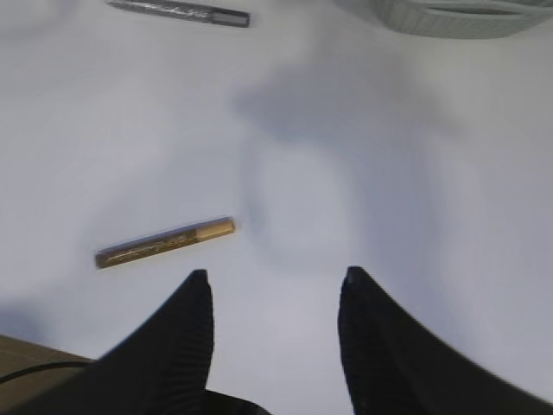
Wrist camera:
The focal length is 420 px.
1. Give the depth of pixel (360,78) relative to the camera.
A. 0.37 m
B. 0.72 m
A. 0.37 m
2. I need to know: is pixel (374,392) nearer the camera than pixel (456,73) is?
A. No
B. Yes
B. Yes
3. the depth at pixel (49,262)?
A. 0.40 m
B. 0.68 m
A. 0.40 m
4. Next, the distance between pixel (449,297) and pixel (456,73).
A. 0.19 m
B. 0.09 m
A. 0.19 m
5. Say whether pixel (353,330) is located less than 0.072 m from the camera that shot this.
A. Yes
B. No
B. No
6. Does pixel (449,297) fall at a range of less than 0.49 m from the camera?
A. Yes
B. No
A. Yes
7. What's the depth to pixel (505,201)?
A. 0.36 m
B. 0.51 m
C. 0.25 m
A. 0.36 m
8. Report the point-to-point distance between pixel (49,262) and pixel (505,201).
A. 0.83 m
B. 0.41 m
B. 0.41 m
